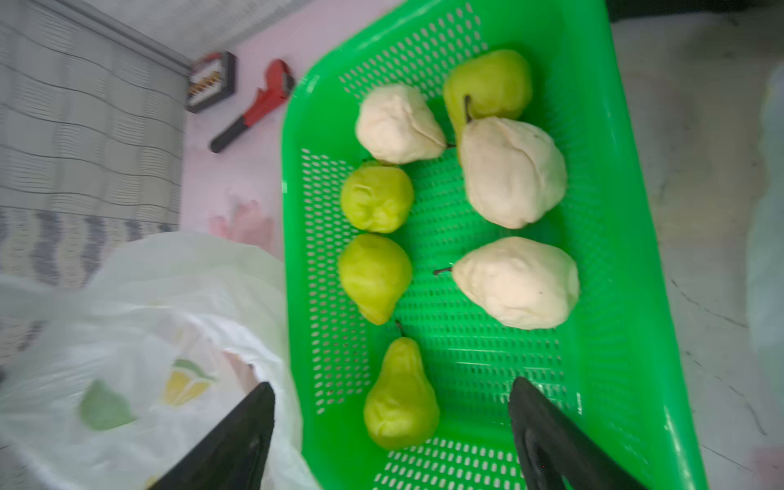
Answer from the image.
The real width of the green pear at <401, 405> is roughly sixty-two millimetres.
